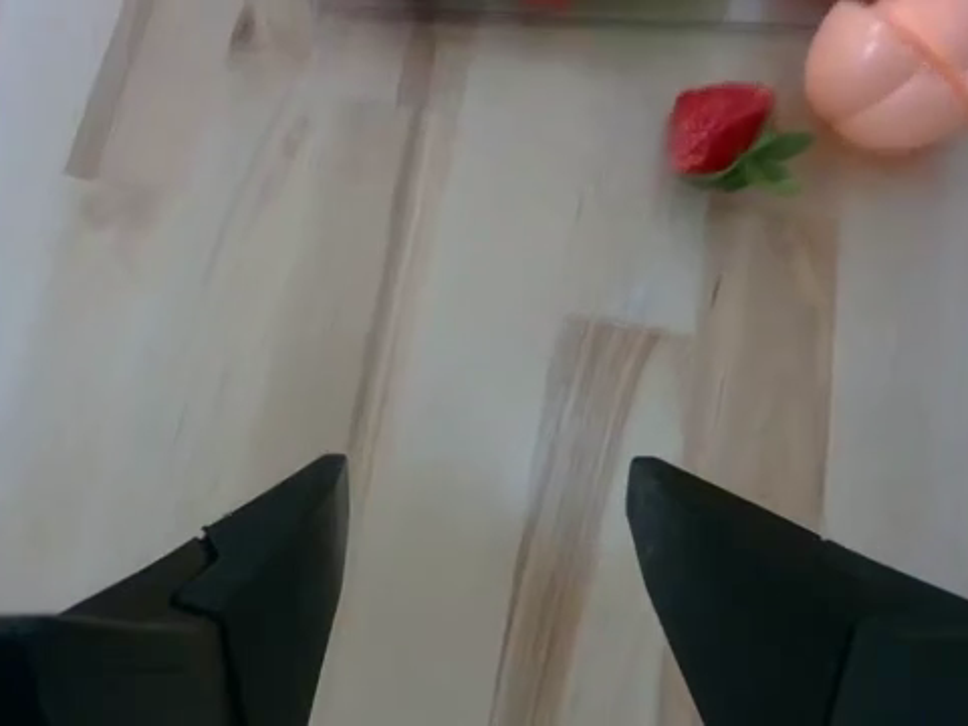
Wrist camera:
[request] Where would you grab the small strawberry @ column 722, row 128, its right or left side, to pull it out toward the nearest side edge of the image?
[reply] right
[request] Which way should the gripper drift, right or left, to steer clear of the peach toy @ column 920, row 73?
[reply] left
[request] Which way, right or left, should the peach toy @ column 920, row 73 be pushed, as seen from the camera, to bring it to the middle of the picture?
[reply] left
